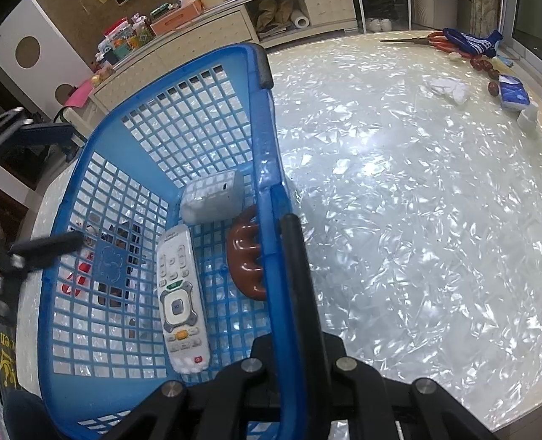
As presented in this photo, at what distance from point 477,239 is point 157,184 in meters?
0.317

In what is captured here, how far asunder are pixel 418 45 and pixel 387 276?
41.5cm

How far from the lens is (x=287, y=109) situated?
1.040 ft

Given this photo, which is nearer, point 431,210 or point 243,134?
point 431,210

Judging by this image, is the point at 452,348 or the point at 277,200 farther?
the point at 452,348

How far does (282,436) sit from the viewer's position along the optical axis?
0.055m

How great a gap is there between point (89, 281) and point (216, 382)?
0.533ft

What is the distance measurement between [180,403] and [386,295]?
16.6 cm

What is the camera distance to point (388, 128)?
0.251 metres

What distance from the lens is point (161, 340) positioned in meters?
0.211

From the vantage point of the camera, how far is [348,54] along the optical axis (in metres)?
0.351

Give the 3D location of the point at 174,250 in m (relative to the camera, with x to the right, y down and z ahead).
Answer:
(-0.089, 0.026, 0.225)

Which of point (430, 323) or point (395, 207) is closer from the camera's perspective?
point (430, 323)

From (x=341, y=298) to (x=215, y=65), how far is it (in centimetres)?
21.4

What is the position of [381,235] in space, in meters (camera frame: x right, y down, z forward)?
(0.091, 0.012, 0.200)

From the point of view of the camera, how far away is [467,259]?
164 mm

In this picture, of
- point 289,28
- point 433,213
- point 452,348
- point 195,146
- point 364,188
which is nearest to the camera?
point 452,348

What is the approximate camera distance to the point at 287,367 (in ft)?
0.218

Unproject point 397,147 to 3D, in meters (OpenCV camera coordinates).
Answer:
(0.127, -0.078, 0.235)

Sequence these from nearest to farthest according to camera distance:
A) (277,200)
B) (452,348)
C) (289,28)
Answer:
(277,200), (452,348), (289,28)

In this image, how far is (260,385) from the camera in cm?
7.0

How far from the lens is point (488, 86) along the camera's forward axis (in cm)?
23.0

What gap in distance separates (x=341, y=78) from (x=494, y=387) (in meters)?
0.396
